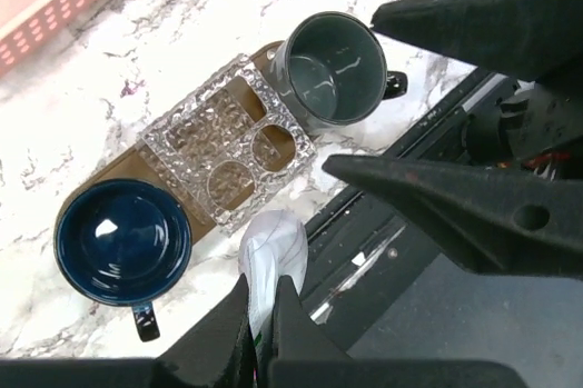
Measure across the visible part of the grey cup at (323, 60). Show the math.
Real size: about 8.9 cm
Edges: (297, 25), (365, 117)
Size in pixels = sqrt((365 - 297)^2 + (117 - 25)^2) = 114 px
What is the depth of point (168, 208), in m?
0.315
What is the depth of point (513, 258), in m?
0.153
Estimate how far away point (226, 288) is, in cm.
44.0
